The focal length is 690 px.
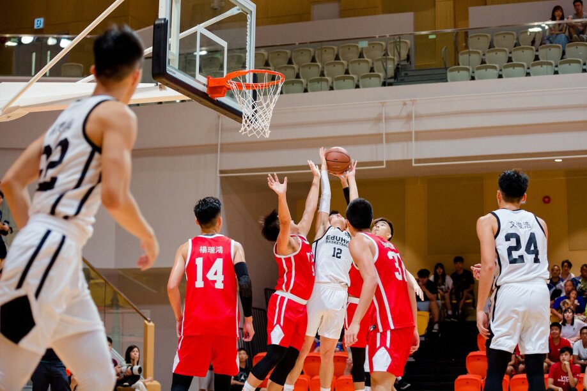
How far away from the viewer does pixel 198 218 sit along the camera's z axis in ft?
19.6

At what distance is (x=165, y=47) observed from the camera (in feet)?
26.3

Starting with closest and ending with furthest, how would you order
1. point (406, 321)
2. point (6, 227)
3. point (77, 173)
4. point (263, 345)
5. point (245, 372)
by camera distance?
point (77, 173) < point (406, 321) < point (6, 227) < point (245, 372) < point (263, 345)

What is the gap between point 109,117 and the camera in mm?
2945

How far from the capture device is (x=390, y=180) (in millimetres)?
17906

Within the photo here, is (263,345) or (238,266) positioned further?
(263,345)

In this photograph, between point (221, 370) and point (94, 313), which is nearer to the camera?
point (94, 313)

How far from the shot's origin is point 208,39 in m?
9.15

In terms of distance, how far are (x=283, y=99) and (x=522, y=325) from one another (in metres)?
9.80

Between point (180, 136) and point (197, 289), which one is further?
point (180, 136)

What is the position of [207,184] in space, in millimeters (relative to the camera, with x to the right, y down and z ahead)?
(-1823, -237, 14656)

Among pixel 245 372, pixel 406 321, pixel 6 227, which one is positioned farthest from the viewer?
pixel 245 372

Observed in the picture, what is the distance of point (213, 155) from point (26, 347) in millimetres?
11887

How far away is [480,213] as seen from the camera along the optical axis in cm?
1761

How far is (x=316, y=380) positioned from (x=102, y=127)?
8602mm

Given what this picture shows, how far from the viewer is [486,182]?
57.9ft

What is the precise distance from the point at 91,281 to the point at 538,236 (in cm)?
824

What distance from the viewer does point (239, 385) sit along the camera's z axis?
473 inches

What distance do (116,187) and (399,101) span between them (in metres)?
11.1

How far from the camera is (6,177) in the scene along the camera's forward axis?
10.5 ft

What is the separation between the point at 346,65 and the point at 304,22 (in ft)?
19.2

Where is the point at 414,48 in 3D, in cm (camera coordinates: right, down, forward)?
(240, -292, 1377)

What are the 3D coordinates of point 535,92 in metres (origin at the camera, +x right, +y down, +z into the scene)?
(4.51, -1.91, 12.89)
